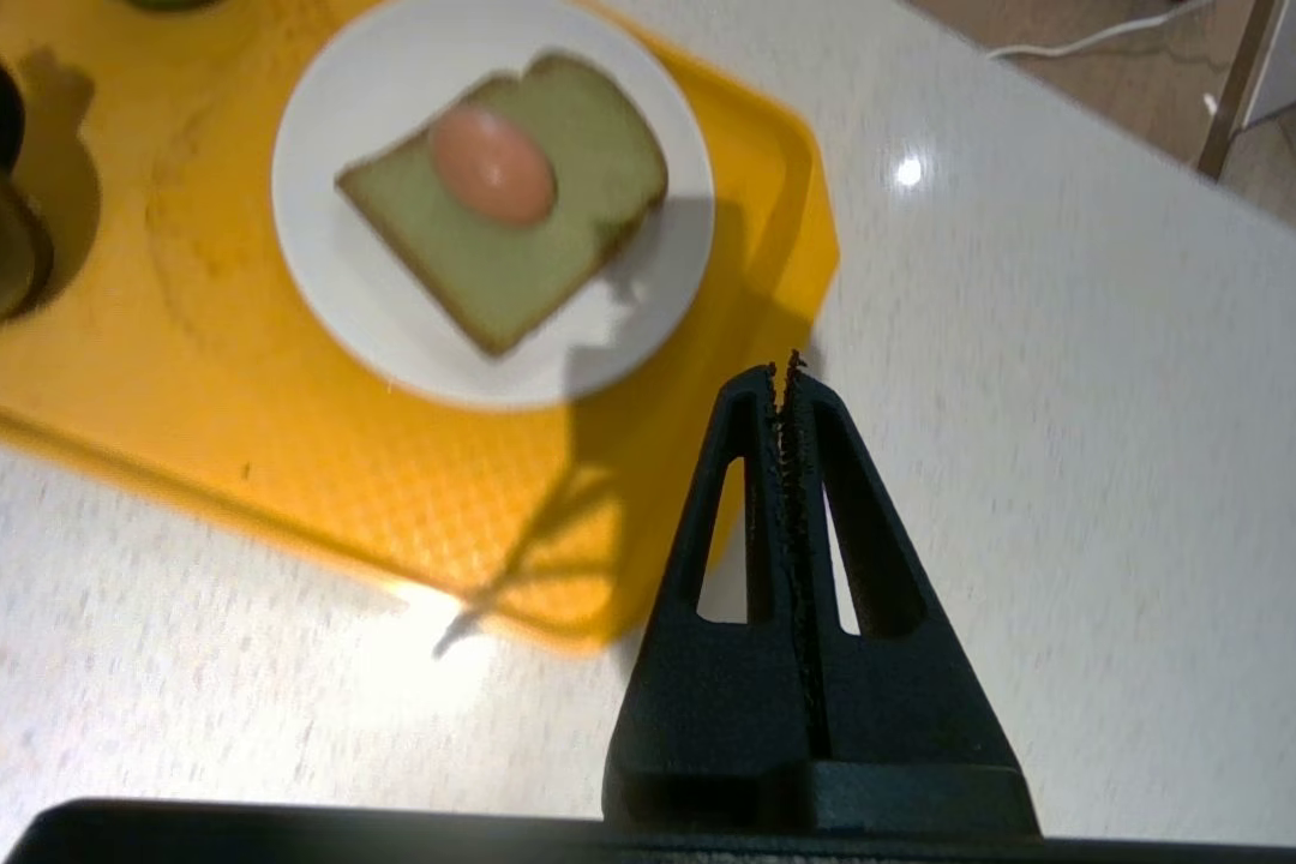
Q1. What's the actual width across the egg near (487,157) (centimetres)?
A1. My estimate is 4.2 cm.

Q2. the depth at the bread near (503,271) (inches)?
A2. 14.1 in or so.

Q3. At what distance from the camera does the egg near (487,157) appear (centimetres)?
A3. I'd say 33.4 cm.

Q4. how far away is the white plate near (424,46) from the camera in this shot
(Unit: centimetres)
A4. Roughly 36.2 cm.

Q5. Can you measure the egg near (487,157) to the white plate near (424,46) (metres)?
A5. Straight line: 0.078 m.

